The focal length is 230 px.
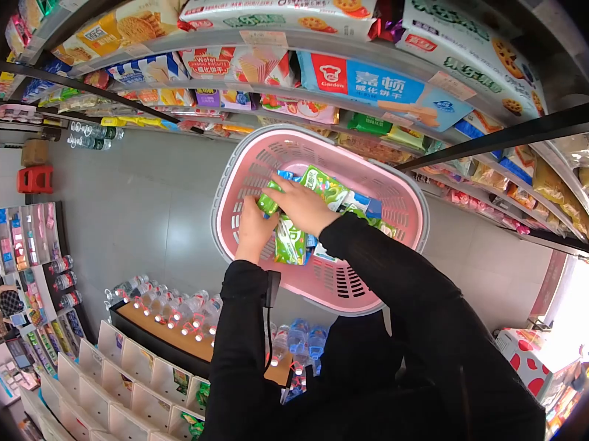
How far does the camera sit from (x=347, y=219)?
1.061 ft

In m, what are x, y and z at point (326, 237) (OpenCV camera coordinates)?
(0.047, 0.025, 0.329)

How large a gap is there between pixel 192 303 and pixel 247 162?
1027mm

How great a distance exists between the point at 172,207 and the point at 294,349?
3.515 ft

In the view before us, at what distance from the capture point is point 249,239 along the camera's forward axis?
0.389 metres

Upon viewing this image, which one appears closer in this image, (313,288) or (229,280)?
(229,280)

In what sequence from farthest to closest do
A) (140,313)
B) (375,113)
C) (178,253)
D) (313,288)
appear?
(178,253) > (140,313) > (313,288) > (375,113)

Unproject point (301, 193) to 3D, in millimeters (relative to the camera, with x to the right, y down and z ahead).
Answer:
(13, -48, 392)

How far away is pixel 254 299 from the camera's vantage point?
339 millimetres

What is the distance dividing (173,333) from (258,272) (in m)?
1.024

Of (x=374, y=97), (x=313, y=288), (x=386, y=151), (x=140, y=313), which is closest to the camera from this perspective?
(x=374, y=97)

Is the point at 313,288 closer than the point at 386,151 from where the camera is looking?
Yes

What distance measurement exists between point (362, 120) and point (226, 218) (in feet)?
1.240

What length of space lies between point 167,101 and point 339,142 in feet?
1.870

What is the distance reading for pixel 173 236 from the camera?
1.275 m

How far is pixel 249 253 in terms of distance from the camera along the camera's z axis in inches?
14.83

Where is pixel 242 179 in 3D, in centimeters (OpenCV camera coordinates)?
(-11.0, -8.6, 46.4)

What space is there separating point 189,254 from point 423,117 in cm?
139.7

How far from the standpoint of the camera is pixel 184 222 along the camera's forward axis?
3.960 ft

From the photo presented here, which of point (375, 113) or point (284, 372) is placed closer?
point (375, 113)

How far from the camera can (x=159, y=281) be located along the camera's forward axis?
136.6 cm

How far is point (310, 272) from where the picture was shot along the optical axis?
0.549 metres

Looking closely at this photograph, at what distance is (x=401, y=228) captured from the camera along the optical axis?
1.546 ft
